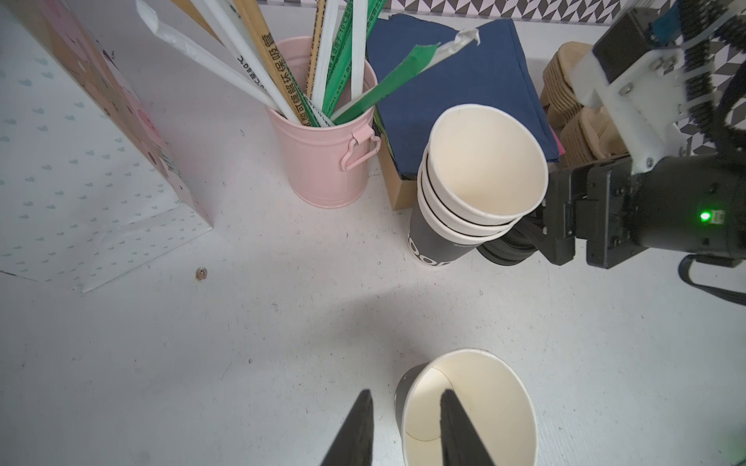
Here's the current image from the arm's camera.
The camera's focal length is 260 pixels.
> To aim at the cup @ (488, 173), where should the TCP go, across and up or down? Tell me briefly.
You'd go 7.4 cm to the right and 4.5 cm up.
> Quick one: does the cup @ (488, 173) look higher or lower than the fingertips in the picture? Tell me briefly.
The cup @ (488, 173) is higher in the picture.
